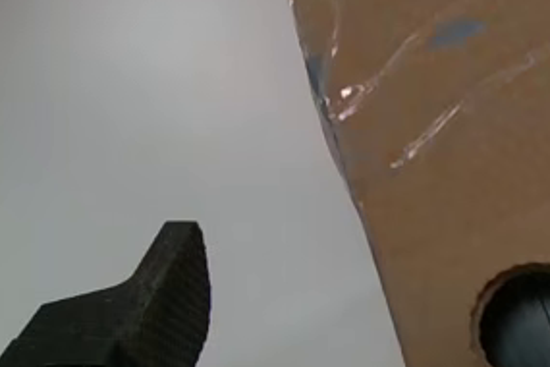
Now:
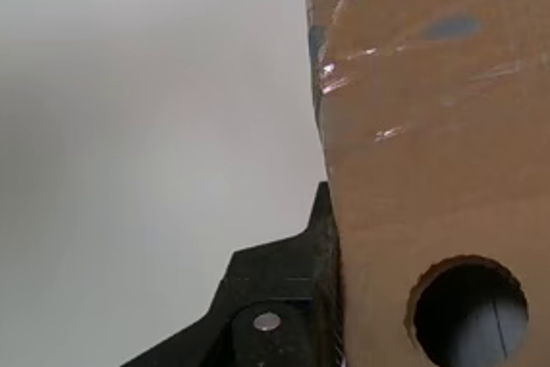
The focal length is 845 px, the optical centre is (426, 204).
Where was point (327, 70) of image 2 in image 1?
moved
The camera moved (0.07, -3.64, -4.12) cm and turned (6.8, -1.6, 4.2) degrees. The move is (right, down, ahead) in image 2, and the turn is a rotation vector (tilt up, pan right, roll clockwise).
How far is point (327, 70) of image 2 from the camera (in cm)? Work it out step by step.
Same point in image 1: it moved, so can't triangulate
Estimated depth ≈ 15.5 cm
